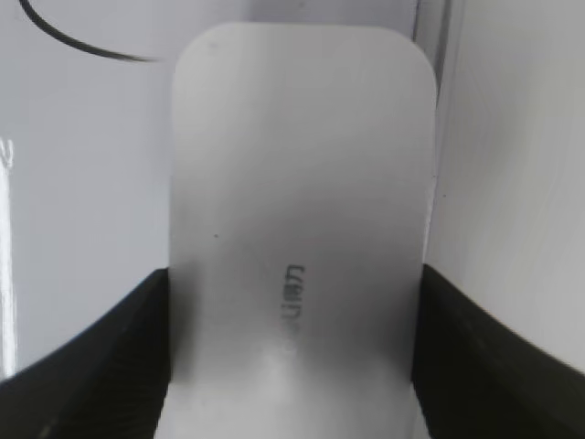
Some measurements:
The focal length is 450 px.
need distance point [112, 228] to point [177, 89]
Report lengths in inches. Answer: About 4.8 inches
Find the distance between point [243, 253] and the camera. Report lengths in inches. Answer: About 4.0 inches
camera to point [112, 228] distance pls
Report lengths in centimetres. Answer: About 20.1 centimetres
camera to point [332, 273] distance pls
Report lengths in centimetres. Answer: About 10.3 centimetres
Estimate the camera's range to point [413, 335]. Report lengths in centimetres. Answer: About 11.1 centimetres
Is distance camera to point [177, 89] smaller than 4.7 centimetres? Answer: No
